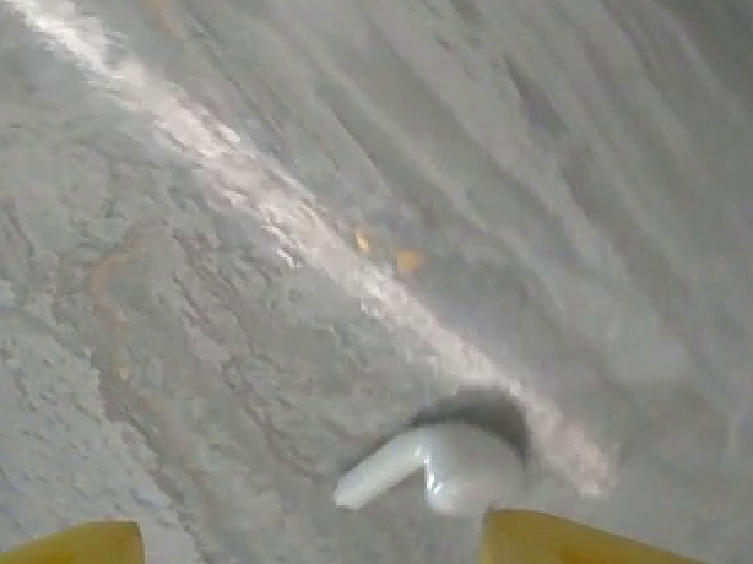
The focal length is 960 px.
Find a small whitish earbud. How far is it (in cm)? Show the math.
Location: (472, 467)
Edge pixels: (361, 462), (522, 473)
Size in the image = sqrt((522 - 361)**2 + (473 - 462)**2) = 161 px
Actual size ~ 2.7 cm
Depth = focal length * actual size / size in the image = 960 * 2.7 / 161 = 16.1 cm
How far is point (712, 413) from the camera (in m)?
0.145
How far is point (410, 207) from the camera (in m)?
0.150
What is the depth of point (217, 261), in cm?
16.4
